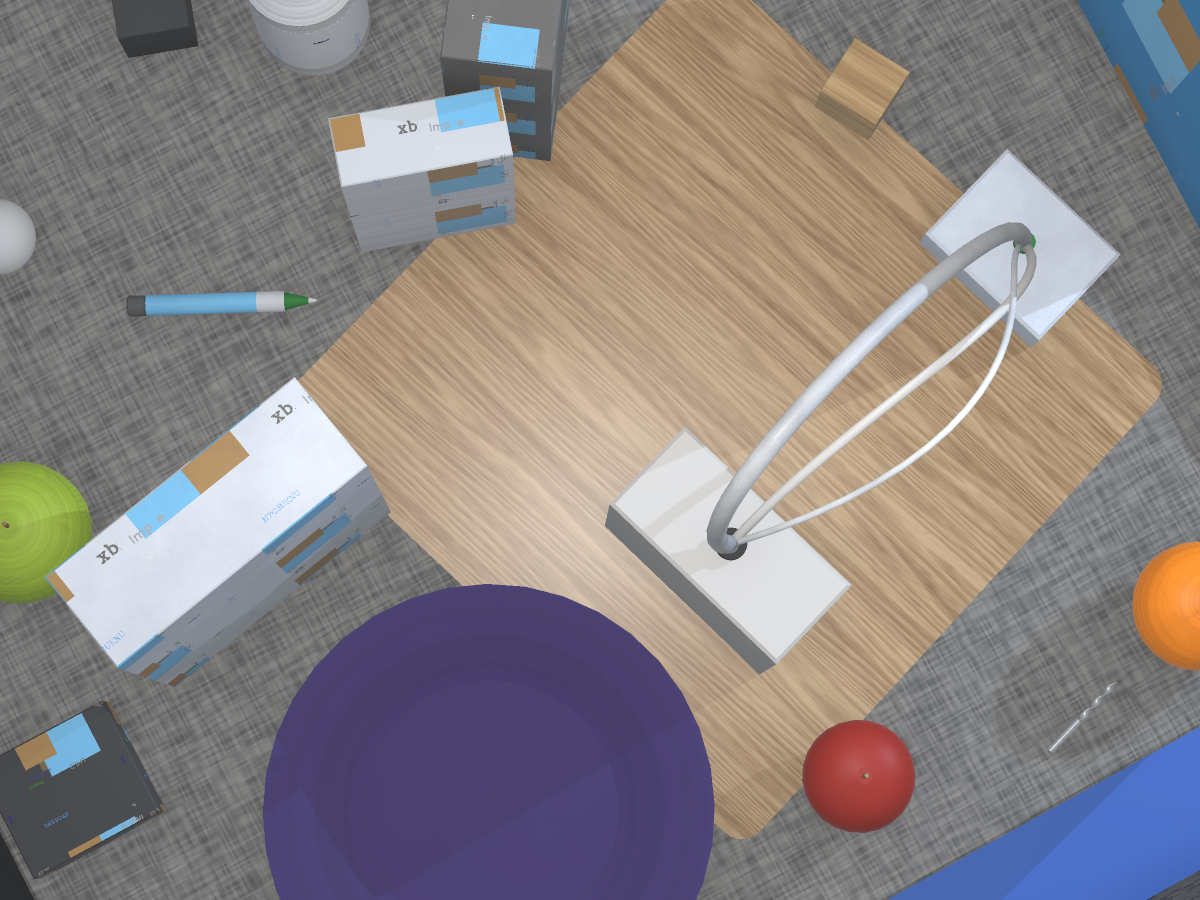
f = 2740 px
Q1. Is distance camera to the box at column 426, row 169 smaller than 1 meter?
A1. no

Q2. what is distance of the spot at pixel column 851, row 522 to the camera
Answer in m. Round it.
A2. The spot at pixel column 851, row 522 sits about 1.6 meters away.

Q3. Is the spot at pixel column 477, row 794 less than 0.7 meters away from where the picture was taken?
A3. no

Q4. Looking at this photo, what's the depth of the spot at pixel column 298, row 1? Answer in m. Round it.
A4. Estimated at 1.5 meters.

